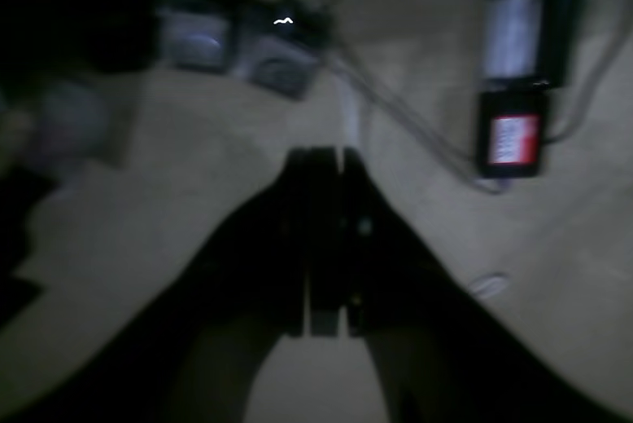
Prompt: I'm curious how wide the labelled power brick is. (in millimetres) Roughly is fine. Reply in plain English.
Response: It measures about 95mm.

